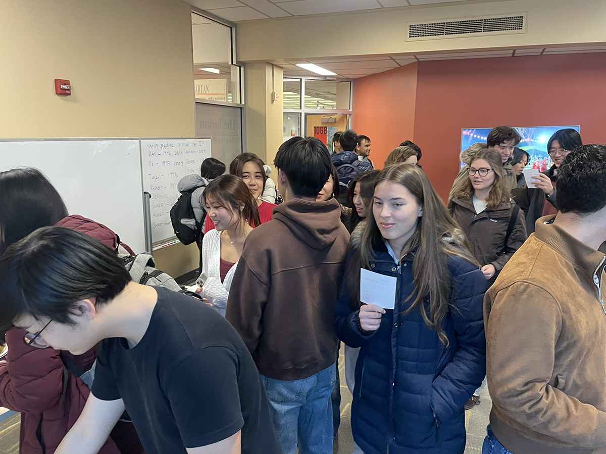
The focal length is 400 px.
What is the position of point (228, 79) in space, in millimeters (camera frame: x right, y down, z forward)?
(-1113, -2208, 5969)

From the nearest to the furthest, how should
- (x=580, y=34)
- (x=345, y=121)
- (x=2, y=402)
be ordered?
(x=2, y=402) < (x=580, y=34) < (x=345, y=121)

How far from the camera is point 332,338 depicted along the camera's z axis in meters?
1.55

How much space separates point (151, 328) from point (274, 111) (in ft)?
19.1

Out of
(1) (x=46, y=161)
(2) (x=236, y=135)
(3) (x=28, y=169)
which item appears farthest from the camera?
(2) (x=236, y=135)

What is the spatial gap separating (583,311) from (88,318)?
1.13 meters

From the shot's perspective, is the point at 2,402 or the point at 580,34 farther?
the point at 580,34

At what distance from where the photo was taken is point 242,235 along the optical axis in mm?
2035

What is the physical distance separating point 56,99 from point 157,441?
3.25 meters

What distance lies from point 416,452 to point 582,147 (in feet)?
3.35

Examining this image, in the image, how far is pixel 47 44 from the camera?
10.2 feet

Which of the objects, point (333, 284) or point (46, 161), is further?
point (46, 161)

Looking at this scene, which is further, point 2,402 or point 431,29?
point 431,29

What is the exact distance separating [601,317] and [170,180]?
3794 mm

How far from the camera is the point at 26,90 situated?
2984 millimetres

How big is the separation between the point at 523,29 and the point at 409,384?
191 inches

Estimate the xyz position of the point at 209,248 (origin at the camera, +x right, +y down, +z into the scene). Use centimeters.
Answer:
(-49, 11, 209)

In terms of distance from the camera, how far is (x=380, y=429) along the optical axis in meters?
1.32

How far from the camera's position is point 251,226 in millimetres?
2137

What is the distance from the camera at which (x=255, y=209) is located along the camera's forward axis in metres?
2.12

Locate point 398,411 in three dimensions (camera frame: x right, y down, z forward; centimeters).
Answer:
(30, 58, 127)

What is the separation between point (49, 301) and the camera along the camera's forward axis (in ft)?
2.27

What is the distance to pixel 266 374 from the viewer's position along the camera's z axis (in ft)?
4.84
